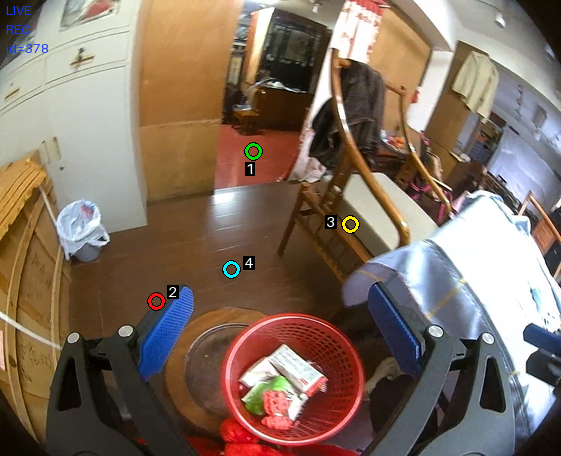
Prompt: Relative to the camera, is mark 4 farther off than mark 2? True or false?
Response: true

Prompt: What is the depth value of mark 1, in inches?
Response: approx. 92.0 inches

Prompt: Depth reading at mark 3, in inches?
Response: approx. 29.5 inches

